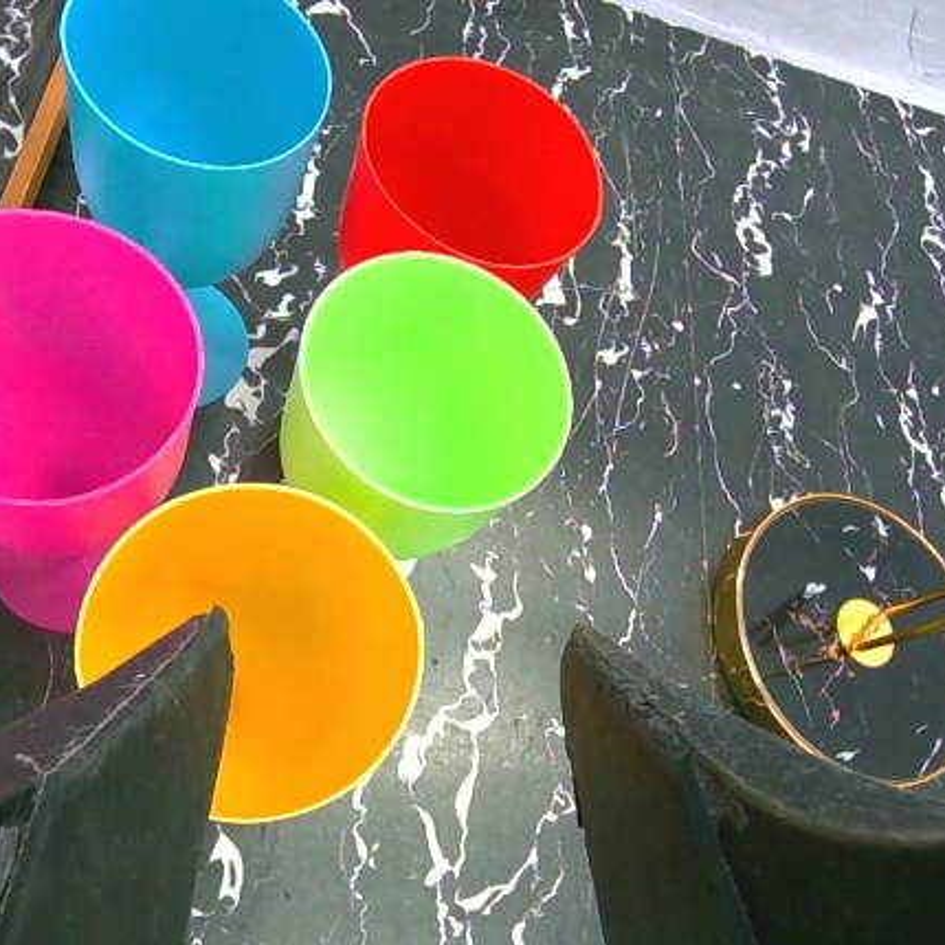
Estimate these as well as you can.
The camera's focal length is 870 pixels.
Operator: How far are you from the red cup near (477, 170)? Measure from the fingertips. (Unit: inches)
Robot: 9.4 inches
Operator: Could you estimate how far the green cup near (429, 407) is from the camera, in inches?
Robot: 12.0 inches
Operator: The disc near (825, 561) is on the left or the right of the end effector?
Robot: right
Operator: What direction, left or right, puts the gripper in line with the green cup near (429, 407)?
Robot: right
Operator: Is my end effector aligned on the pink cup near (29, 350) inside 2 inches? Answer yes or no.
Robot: no
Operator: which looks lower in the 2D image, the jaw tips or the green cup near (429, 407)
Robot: the jaw tips
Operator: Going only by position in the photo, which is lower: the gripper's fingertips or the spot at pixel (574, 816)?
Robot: the spot at pixel (574, 816)
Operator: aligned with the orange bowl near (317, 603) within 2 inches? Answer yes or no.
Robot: no
